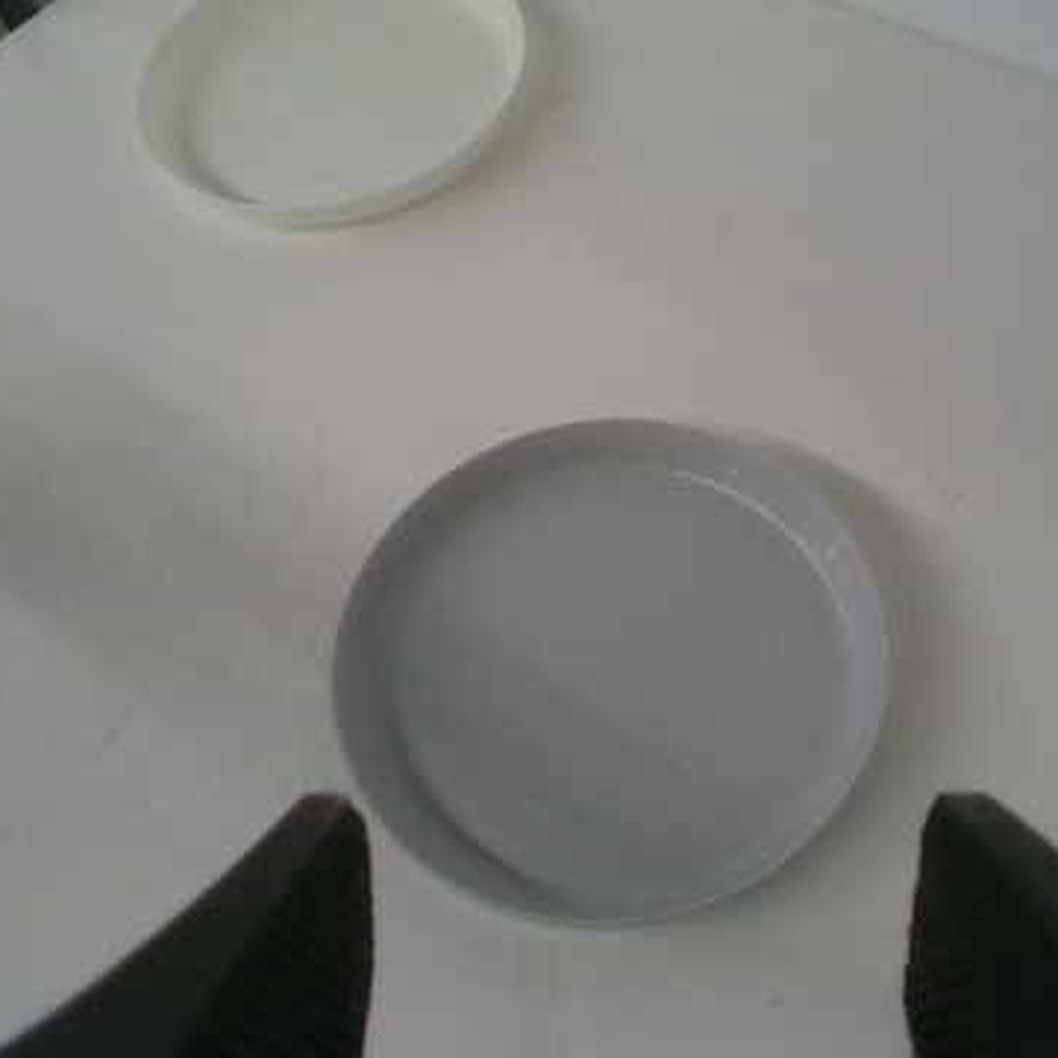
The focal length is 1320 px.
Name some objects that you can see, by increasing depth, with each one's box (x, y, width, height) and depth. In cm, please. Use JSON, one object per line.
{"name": "white round plate", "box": [332, 420, 556, 506], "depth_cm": 44.7}
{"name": "white round plate", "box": [138, 0, 388, 226], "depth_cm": 62.8}

